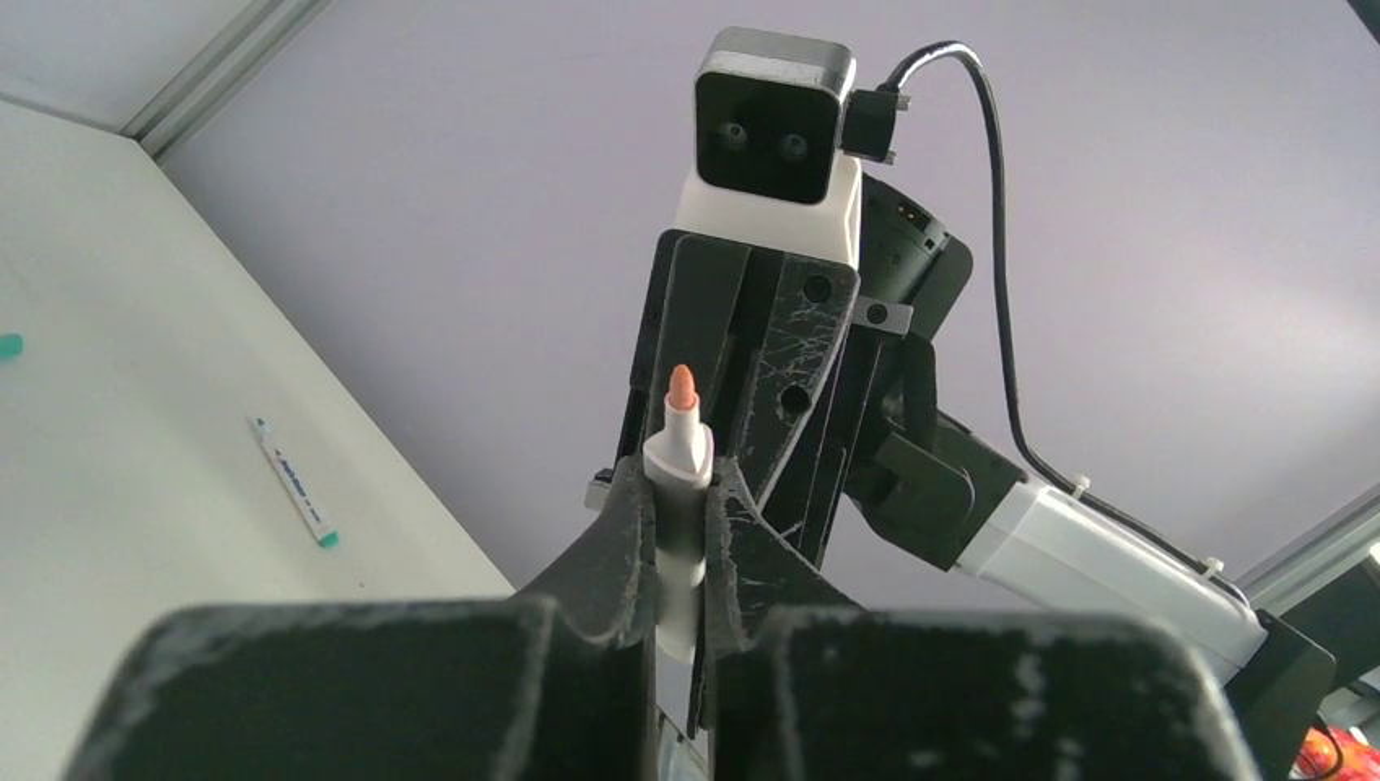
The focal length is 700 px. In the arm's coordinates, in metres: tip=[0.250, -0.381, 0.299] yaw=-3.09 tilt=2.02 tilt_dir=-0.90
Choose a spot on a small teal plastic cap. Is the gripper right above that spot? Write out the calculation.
Small teal plastic cap: pixel (8, 345)
Spot straight below the gripper: below the picture
Gap right in the picture ≈ -0.253 m
Gap up in the picture ≈ 0.234 m
Picture right, in the arm's axes = (cos(yaw), sin(yaw)) = (cos(-3.09), sin(-3.09)) = (-0.999, -0.052)
Picture up, in the arm's axes = (-sin(yaw), cos(yaw)) = (0.052, -0.999)
Move = gap right × picture right + gap up × picture up = -0.253 × (-0.999, -0.052) + 0.234 × (0.052, -0.999) = (0.265, -0.221) m
Target = tip + move = (0.250, -0.381) + (0.265, -0.221) = (0.515, -0.602) m
Length of the move = √(0.265² + (-0.221)²) = 0.345 m
Lined up (within 0.02 m)? 0.345 ≥ 0.02, so no
